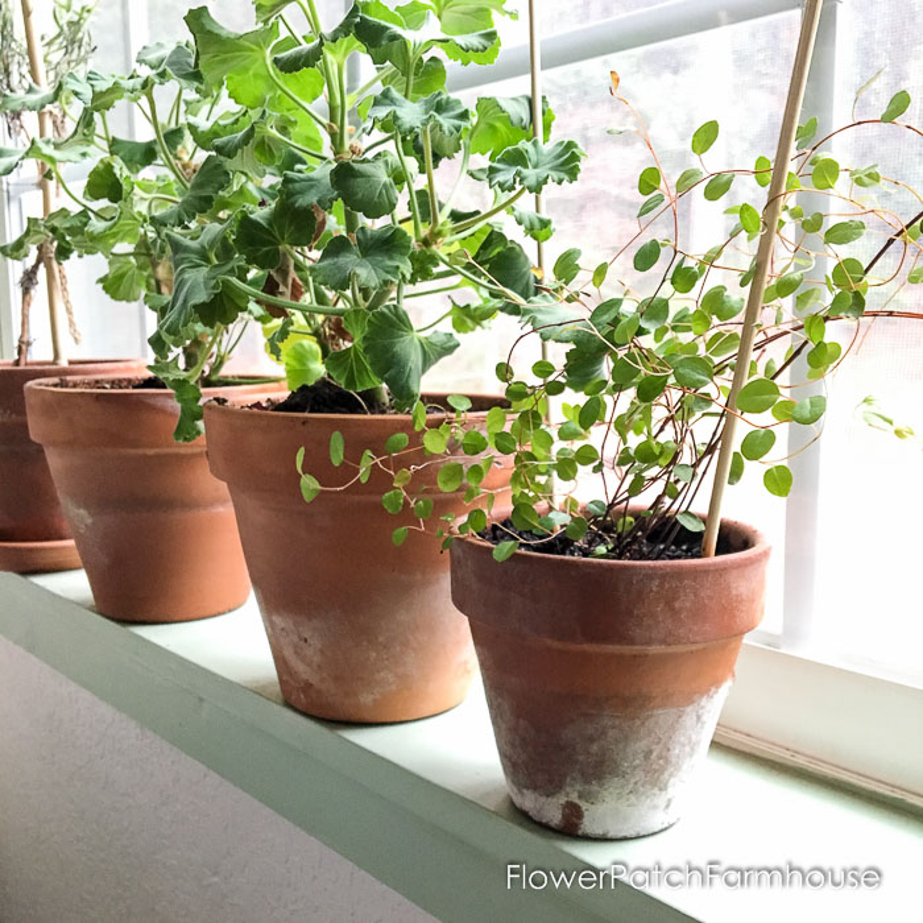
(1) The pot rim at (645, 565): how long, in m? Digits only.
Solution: 0.129
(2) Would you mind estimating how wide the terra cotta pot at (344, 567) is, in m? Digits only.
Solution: 0.160
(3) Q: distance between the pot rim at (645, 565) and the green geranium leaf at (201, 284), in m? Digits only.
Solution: 0.241
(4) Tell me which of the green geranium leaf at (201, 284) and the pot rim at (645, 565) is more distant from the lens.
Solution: green geranium leaf
